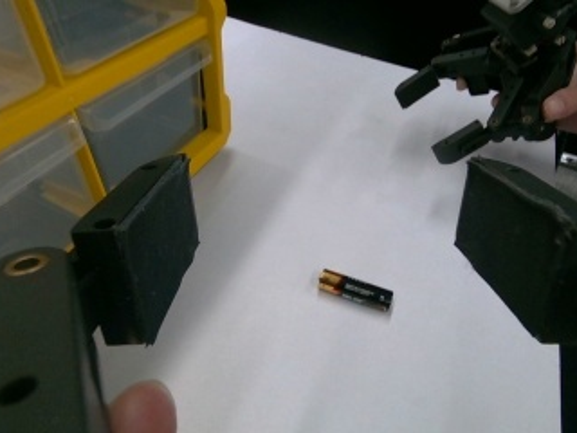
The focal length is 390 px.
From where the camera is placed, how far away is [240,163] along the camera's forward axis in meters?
0.349

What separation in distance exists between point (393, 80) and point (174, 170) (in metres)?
0.457

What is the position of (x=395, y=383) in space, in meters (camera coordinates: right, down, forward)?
(0.062, 0.096, 0.222)

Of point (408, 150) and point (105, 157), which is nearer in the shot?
point (105, 157)

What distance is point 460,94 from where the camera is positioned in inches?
19.03

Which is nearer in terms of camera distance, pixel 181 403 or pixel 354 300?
pixel 181 403

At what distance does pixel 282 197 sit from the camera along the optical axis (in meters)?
0.322

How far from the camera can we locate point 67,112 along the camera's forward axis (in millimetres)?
200

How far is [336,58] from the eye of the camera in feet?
1.720

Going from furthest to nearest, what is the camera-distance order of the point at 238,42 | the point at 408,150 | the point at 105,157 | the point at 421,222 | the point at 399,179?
the point at 238,42, the point at 408,150, the point at 399,179, the point at 421,222, the point at 105,157

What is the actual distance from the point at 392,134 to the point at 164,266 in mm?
351

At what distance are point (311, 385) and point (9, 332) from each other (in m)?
0.185

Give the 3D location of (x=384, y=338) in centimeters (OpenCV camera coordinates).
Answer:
(6.0, 7.6, 24.0)

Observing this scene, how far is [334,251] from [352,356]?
0.261ft

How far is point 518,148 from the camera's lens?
0.407 m

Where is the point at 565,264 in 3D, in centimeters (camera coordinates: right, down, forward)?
(5.3, 0.9, 7.2)

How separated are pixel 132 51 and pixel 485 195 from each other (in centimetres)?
21.4

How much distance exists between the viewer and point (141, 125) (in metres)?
0.265

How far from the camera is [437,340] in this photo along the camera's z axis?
24.3 cm

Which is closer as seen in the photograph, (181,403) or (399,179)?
(181,403)

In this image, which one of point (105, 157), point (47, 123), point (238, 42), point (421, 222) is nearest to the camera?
point (47, 123)

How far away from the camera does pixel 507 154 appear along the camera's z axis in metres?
0.398

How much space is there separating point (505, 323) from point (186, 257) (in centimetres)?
23.6
